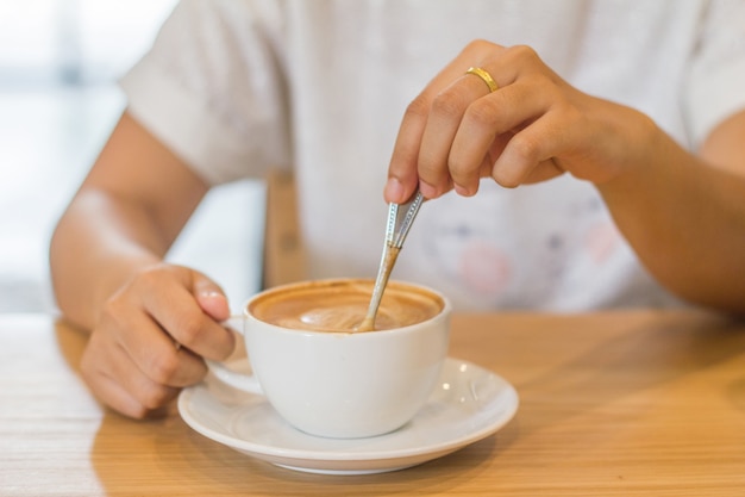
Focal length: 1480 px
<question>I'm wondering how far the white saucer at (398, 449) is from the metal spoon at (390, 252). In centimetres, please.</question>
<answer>Approx. 10.3 centimetres.</answer>
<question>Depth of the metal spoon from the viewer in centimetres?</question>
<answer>Approx. 70.7 centimetres.</answer>
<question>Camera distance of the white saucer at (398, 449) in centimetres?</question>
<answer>Approx. 65.2 centimetres.</answer>
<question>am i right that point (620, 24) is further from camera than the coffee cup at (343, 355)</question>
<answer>Yes.</answer>
